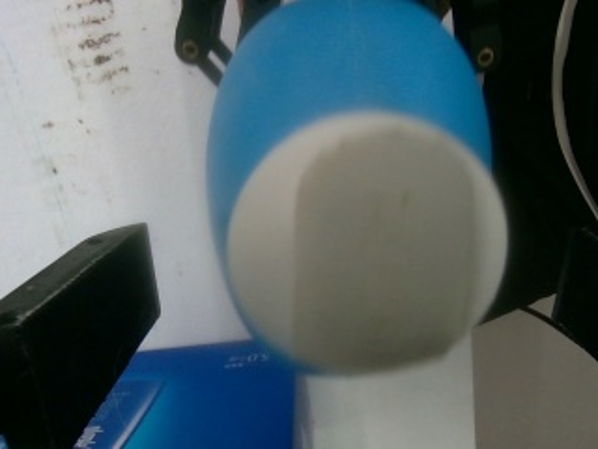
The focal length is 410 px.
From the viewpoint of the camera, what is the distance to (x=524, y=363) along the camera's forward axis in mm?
1088

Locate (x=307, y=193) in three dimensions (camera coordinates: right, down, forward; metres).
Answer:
(0.001, -0.004, 0.050)

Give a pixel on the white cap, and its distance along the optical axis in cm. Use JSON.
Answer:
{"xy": [365, 244], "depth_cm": 5.2}

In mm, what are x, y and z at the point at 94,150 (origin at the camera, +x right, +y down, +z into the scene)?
(-144, -52, 290)

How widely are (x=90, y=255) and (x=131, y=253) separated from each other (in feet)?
0.041

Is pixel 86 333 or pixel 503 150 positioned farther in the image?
pixel 503 150

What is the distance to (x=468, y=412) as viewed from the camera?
342 millimetres

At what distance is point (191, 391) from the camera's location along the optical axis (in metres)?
0.270

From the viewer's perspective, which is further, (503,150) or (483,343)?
(483,343)

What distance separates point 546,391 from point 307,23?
135.7cm

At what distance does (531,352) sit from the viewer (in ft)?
3.541

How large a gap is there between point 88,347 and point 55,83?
0.253 meters

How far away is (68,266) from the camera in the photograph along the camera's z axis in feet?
0.307

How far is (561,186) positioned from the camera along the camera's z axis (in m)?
0.385

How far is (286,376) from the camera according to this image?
271mm

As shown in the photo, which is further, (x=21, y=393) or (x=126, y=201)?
(x=126, y=201)

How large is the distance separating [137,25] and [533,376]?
125.4cm

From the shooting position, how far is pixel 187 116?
0.283m
